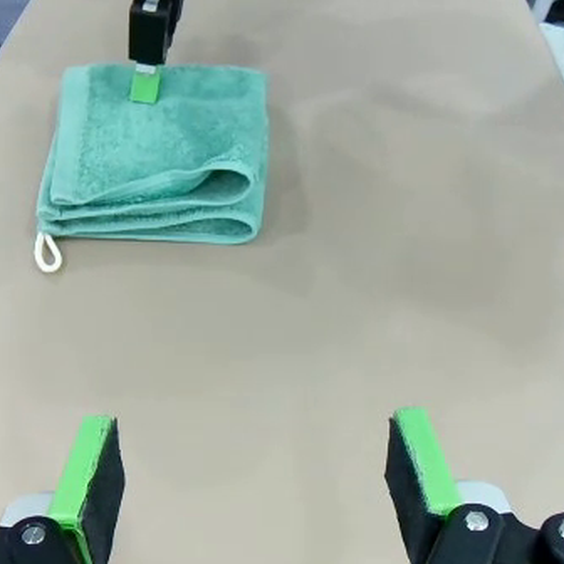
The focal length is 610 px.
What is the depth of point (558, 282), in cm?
44.4
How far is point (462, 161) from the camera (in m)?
0.507
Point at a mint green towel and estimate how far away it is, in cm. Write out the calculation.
Location: (173, 170)
Edge pixels: (46, 167), (266, 167)
Span in the image = 266 - 46 = 220 px
True span ≈ 17.0 cm
Distance = focal length × true span / span in the image = 610 × 17.0 / 220 = 47.1 cm
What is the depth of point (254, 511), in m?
0.340
